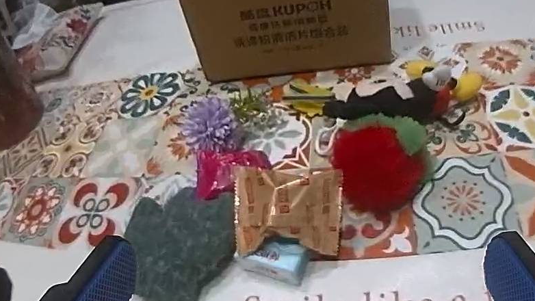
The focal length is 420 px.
Which of the purple pompom flower at (209, 126) and the gold biscuit packet at (274, 204) is the camera farther from?
Options: the purple pompom flower | the gold biscuit packet
the purple pompom flower
How wide is the purple pompom flower at (209, 126) from the gripper's point of view?
Options: 2.9 cm | 5.8 cm
5.8 cm
